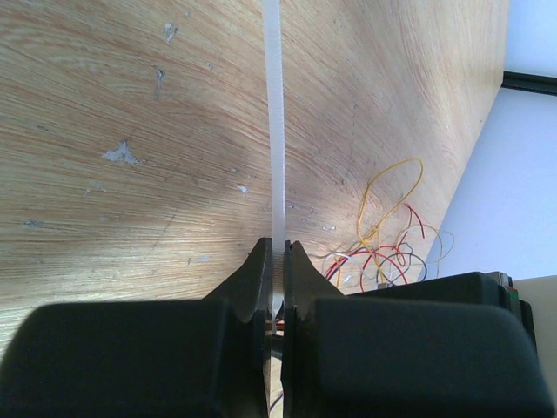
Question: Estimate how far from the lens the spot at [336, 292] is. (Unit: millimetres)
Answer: roughly 87 mm

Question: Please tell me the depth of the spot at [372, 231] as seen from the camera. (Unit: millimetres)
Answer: roughly 372 mm

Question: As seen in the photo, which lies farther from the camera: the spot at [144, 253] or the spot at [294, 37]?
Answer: the spot at [294, 37]

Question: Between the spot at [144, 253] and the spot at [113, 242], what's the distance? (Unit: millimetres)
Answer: roughly 15 mm

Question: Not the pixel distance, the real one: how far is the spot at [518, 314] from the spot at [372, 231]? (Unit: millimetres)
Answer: roughly 230 mm

